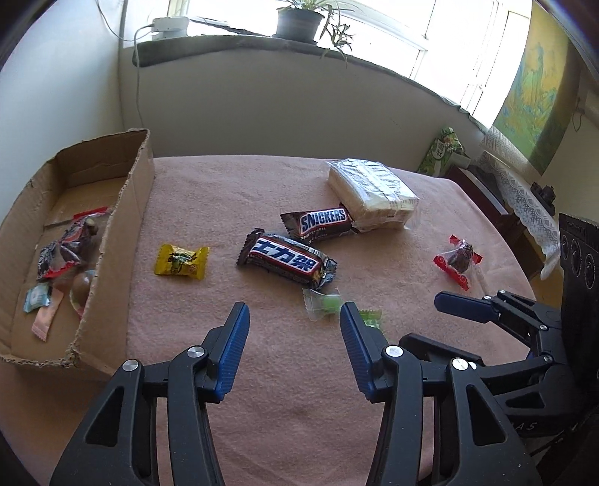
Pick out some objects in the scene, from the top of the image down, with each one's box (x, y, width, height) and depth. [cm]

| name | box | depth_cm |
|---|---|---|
| green snack bag | [417, 127, 49, 50] | 83.1 |
| snickers bar | [280, 207, 72, 36] | 21.6 |
| snickers bar | [237, 228, 100, 62] | 18.5 |
| red wrapped candy | [433, 235, 49, 56] | 22.1 |
| yellow wrapped candy | [154, 244, 55, 36] | 17.1 |
| green snack bag | [359, 310, 23, 19] | 17.6 |

